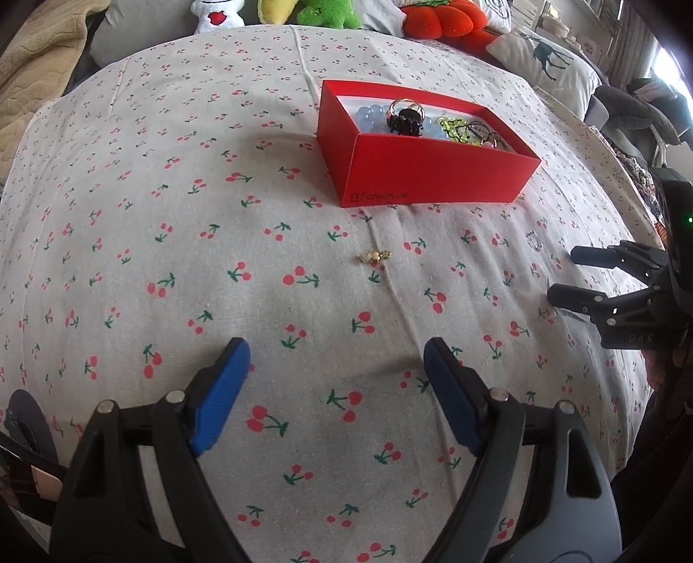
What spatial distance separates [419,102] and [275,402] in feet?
0.828

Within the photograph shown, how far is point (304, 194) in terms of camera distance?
0.549 ft

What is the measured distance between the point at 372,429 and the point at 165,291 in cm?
12.5

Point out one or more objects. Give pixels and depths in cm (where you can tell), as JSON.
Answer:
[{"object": "cloth", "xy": [173, 216], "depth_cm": 14.4}, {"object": "small gold earring", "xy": [374, 256], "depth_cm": 15.3}, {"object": "red box", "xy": [433, 173], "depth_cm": 16.2}, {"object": "deer-print pillow", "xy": [550, 60]}]

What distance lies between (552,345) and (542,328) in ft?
0.047

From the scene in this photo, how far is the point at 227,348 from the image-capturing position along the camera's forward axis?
99mm

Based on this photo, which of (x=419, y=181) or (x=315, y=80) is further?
(x=315, y=80)

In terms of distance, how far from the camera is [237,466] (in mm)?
86

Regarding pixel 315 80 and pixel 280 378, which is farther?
pixel 315 80

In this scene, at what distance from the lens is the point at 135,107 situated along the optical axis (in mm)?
217

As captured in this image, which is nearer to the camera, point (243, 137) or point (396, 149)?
point (396, 149)

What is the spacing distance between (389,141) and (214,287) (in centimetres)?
12.3

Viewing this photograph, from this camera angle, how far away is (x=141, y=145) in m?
0.182

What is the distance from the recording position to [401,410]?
10.7cm

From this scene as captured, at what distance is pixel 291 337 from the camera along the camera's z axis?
0.123 meters

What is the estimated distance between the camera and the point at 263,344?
12.0cm

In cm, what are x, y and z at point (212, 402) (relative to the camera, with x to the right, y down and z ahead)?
(-3.9, 4.1, 7.1)

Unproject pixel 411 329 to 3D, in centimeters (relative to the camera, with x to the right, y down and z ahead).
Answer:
(4.0, 2.9, 13.2)
